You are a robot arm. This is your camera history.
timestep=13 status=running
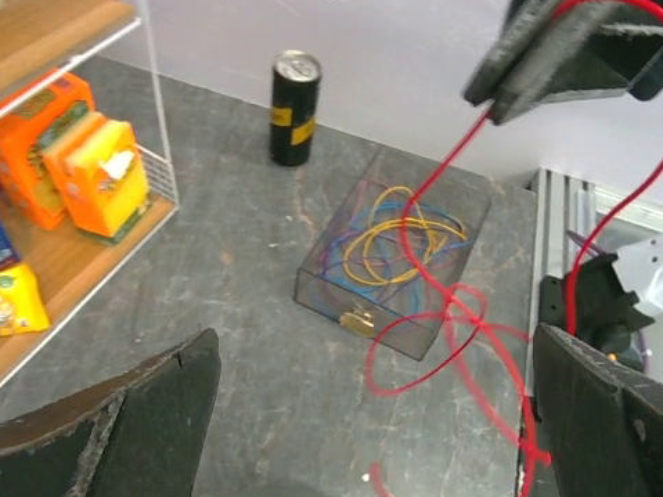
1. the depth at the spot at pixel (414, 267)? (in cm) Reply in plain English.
66.6 cm from the camera.
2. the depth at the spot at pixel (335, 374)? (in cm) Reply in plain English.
57.3 cm from the camera.
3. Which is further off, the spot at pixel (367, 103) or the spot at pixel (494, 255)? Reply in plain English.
The spot at pixel (367, 103), I'd say.
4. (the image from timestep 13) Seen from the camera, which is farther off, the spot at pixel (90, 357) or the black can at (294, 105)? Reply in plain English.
The black can at (294, 105) sits farther back.
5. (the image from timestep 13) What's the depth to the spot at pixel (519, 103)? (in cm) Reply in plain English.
I'd say 13.7 cm.
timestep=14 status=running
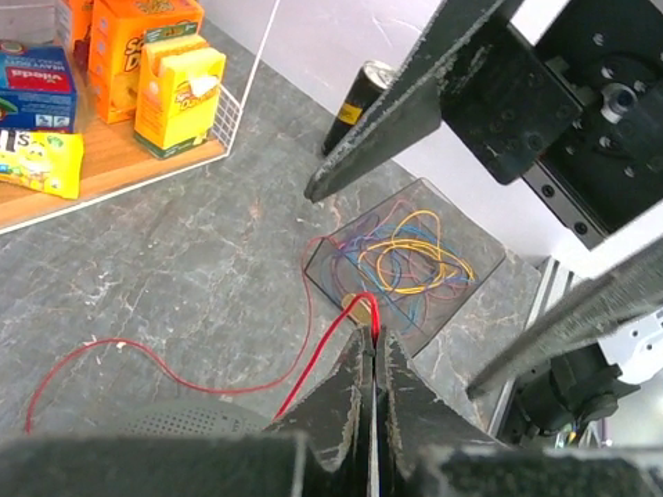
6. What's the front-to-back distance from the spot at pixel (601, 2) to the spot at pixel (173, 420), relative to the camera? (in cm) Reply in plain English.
By about 23.6 cm.
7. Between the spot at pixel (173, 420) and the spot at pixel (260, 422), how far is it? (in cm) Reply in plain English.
I'd say 6.7 cm.
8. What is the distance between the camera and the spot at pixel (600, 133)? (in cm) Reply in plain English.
Looks like 19.1 cm.
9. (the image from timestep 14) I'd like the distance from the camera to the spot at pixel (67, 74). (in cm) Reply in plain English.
Looks like 57.3 cm.
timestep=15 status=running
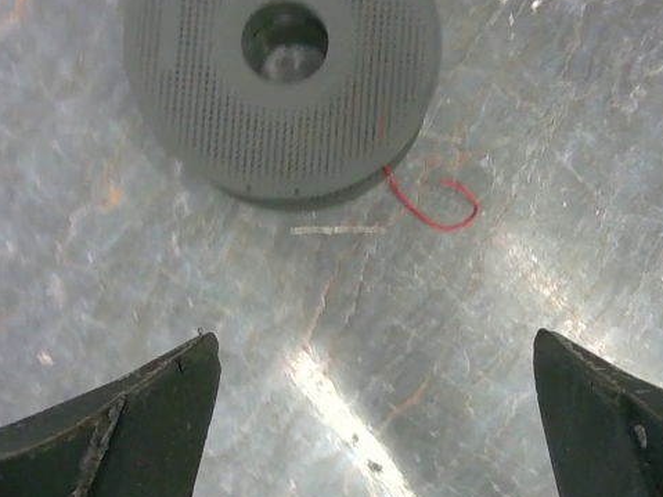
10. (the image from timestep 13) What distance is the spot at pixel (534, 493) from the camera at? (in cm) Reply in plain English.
Looks like 51.9 cm.
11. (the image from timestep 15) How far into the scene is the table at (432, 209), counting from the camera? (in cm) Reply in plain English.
It's about 40.4 cm away.
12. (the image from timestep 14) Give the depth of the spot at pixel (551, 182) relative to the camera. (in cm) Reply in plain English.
It's roughly 20.8 cm from the lens.
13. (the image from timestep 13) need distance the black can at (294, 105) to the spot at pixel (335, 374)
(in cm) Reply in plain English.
approx 31.4 cm
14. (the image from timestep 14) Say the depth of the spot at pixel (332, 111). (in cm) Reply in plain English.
It's about 86.0 cm away.
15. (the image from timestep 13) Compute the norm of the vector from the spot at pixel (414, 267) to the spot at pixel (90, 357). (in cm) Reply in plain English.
Just about 36.8 cm.
